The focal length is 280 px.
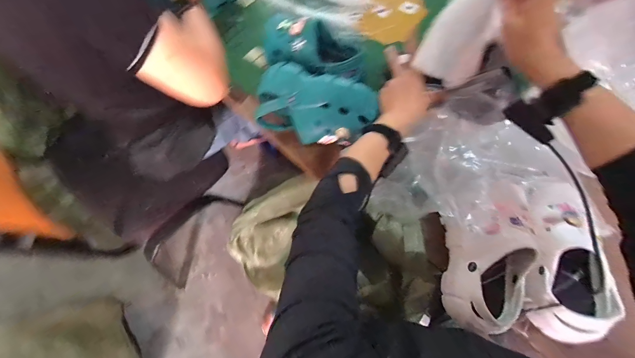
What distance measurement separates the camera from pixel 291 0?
0.79m

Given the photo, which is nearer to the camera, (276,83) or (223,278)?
(276,83)

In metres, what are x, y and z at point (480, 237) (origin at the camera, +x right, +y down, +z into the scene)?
(0.262, 0.094, 0.454)

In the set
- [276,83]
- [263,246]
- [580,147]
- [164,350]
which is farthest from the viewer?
[164,350]

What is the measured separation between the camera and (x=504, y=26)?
0.36 meters

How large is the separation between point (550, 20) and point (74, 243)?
89.1cm

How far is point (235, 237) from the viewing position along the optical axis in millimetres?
621

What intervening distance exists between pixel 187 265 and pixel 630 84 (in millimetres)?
1381

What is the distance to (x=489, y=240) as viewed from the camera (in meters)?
0.44

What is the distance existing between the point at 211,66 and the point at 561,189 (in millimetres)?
655

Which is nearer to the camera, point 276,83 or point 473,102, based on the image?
point 473,102

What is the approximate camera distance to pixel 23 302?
114.2 centimetres

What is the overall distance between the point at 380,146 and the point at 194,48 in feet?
1.24

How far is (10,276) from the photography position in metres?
1.13

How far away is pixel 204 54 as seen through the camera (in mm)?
529

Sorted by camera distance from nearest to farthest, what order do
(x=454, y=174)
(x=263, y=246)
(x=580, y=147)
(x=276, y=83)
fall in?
(x=580, y=147) < (x=454, y=174) < (x=276, y=83) < (x=263, y=246)

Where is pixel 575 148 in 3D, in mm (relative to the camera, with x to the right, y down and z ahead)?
(319, -37, 349)

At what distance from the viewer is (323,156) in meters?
0.59

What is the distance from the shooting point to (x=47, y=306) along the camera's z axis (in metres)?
1.19

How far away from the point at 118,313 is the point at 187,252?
0.28m

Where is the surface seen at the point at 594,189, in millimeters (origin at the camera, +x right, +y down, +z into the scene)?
(340, 13, 348)

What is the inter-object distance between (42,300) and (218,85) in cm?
133.0
